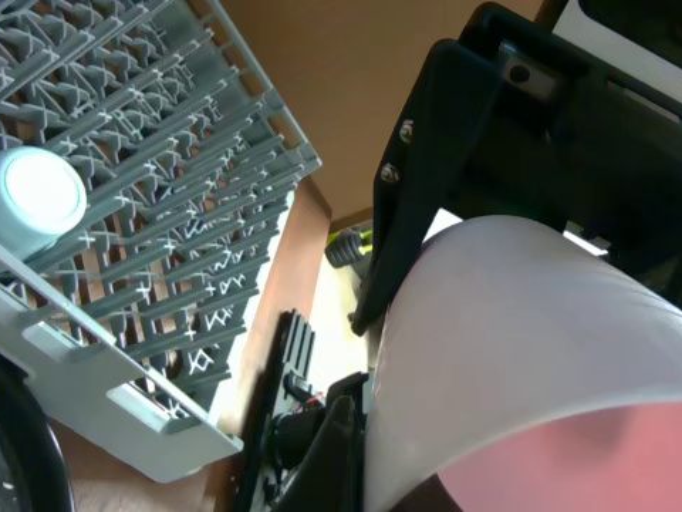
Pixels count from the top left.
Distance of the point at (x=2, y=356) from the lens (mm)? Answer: 322 millimeters
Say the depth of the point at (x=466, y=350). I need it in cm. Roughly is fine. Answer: 8 centimeters
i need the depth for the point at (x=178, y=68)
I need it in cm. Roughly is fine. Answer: 59 centimeters
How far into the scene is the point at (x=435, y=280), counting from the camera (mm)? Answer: 105 millimeters
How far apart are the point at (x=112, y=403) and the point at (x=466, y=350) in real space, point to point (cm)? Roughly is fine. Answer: 34 centimeters
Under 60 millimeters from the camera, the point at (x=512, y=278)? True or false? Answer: False
